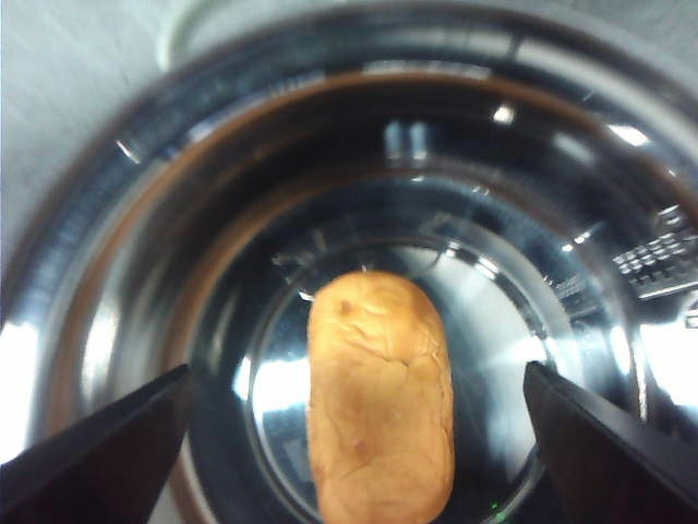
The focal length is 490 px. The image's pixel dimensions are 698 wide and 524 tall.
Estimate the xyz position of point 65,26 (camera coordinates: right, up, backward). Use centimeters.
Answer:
(-17.8, 14.2, -30.0)

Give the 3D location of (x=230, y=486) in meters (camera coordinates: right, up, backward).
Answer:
(-0.049, -0.087, -0.191)

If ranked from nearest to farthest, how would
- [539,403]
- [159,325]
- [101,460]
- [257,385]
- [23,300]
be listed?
[101,460], [539,403], [23,300], [159,325], [257,385]

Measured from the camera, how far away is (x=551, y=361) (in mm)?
205

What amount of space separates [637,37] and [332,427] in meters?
0.271

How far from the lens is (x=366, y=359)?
15.5cm

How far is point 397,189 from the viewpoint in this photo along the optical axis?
20.6 cm

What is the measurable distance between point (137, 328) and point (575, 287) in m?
0.162

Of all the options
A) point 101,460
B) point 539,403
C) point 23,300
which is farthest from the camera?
point 23,300

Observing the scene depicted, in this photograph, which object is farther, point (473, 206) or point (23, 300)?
point (473, 206)

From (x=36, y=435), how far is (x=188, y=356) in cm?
6.3

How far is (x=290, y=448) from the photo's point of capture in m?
0.206

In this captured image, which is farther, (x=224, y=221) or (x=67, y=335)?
(x=224, y=221)

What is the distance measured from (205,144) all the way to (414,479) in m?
0.124

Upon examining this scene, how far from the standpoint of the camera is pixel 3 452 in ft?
0.433

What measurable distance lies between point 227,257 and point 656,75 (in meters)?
0.157

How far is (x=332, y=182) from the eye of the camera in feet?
0.659

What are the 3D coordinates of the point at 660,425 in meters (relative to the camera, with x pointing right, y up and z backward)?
(0.097, -0.053, -0.159)

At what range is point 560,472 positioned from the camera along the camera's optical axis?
0.106 metres

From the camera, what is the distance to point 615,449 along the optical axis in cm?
8.7

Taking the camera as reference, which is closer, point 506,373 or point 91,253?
point 91,253

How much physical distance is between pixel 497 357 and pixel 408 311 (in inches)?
3.05

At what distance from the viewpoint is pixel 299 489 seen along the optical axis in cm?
20.2
